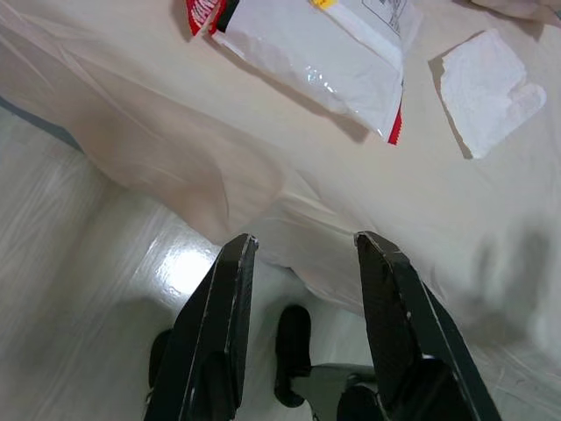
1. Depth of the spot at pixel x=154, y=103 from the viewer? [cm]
29 centimetres
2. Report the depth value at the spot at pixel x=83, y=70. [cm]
30 centimetres
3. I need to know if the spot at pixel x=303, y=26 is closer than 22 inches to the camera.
Yes
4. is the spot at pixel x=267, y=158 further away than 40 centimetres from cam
No
